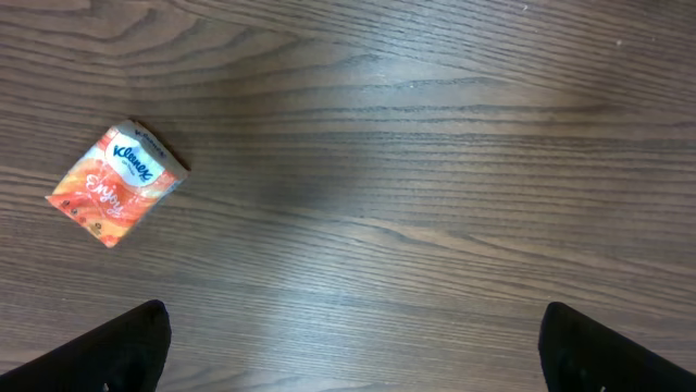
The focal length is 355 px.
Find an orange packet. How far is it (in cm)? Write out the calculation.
Pixel: (113, 182)
Endpoints: (78, 222), (159, 141)
Size in pixels = √((159 − 78)² + (222 − 141)²) = 115 px
True size ≈ 7.8 cm
Depth = focal length × true size ÷ size in pixels = 355 × 7.8 ÷ 115 = 24.1 cm
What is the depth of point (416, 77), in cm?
24.8
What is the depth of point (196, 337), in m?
0.306
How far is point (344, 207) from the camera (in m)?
0.276
